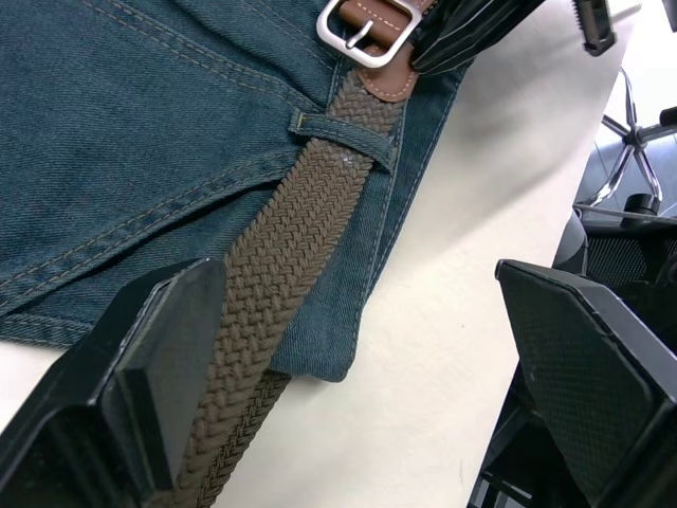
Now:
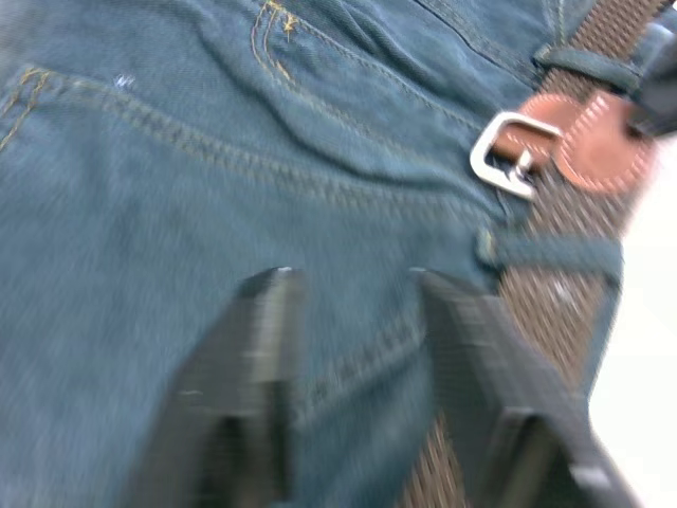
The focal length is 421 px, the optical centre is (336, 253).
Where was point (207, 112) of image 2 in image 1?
out of view
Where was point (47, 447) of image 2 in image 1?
out of view
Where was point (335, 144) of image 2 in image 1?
out of view
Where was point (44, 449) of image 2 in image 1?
out of view
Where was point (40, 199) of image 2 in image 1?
out of view
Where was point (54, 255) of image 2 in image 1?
out of view
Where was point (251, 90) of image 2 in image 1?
out of view
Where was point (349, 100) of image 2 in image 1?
out of view
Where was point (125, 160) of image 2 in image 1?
out of view
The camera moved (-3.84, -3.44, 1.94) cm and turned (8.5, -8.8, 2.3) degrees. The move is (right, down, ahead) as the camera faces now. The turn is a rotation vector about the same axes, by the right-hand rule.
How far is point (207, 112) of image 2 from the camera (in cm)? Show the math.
In image 1: out of view, so can't triangulate
Depth by eye ≈ 18.1 cm
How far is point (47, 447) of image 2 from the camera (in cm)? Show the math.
In image 1: out of view, so can't triangulate
Depth by eye ≈ 13.7 cm
